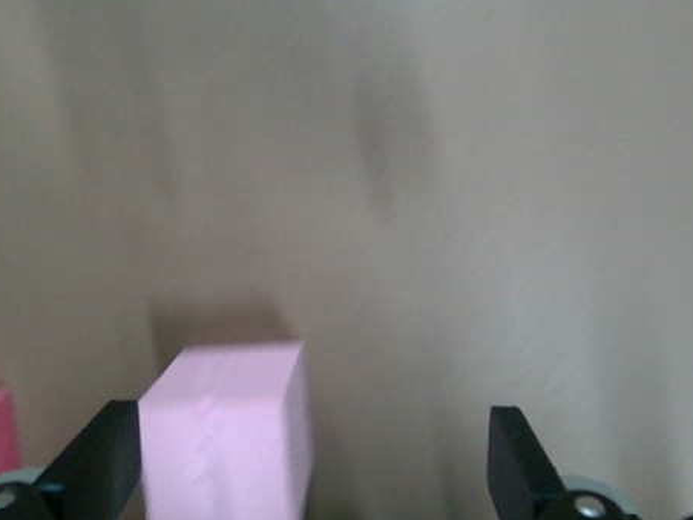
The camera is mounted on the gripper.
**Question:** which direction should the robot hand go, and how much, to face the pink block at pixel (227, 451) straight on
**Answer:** Left by 3.8 cm, down by 3.6 cm.

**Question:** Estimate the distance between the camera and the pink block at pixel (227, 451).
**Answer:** 22.9 cm.

